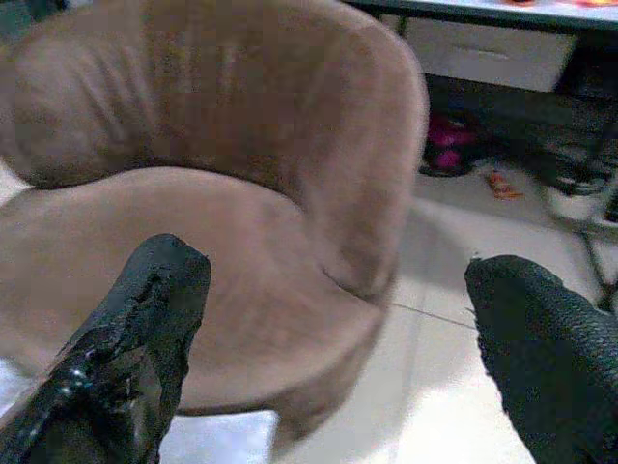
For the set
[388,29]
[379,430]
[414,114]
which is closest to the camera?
[414,114]

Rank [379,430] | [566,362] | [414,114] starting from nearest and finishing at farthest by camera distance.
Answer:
[566,362], [414,114], [379,430]

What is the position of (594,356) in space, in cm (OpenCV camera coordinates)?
(4.5, 2.0, 6.2)

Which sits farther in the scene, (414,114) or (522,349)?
(414,114)

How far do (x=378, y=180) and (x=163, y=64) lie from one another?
0.561m

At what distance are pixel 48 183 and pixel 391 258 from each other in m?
0.734

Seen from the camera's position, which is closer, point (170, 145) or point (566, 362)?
point (566, 362)

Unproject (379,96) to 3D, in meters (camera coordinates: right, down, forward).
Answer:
(0.105, -0.198, 0.587)

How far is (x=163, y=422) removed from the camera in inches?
2.83

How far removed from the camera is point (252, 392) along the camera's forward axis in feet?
1.760

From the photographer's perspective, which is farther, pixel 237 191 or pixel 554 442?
pixel 237 191

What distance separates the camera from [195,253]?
9.5 cm

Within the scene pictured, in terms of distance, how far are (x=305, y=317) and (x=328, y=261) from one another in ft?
0.330

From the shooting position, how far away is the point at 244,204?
2.627 ft

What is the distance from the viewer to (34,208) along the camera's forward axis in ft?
2.533

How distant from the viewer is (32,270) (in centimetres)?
62.4

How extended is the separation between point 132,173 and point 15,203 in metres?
0.230

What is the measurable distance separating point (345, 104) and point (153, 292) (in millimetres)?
601

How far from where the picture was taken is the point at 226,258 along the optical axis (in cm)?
65.7

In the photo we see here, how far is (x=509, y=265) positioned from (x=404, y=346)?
0.990 m

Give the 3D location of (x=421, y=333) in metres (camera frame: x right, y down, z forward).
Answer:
(0.298, 0.279, 1.040)

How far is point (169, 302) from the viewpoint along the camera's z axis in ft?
0.242

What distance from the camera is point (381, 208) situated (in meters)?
0.542
